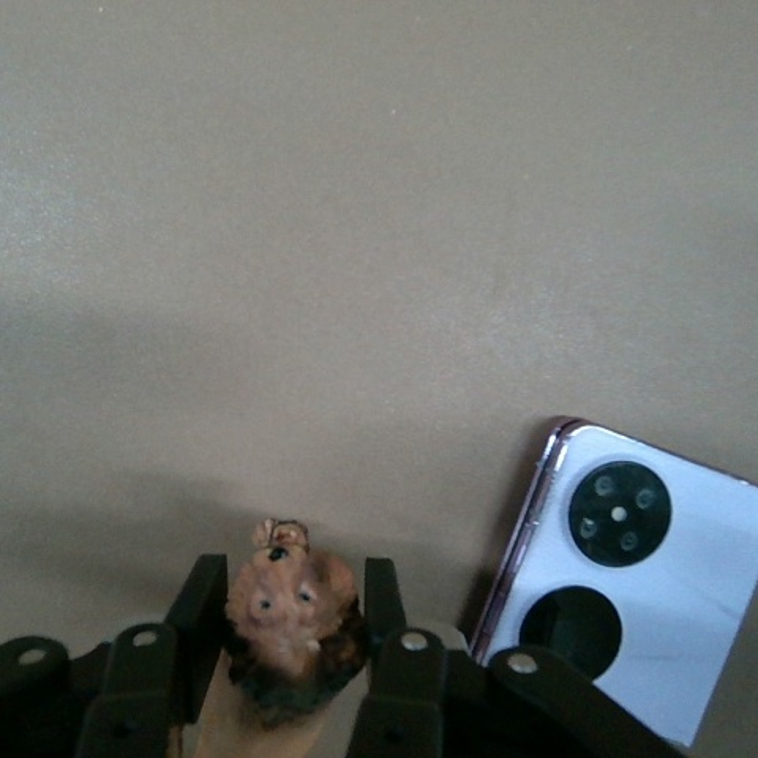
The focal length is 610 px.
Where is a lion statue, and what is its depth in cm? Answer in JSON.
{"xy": [289, 616], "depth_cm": 12.5}
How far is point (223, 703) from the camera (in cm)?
13.7
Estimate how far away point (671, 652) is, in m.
0.18
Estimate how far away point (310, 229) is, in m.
0.18
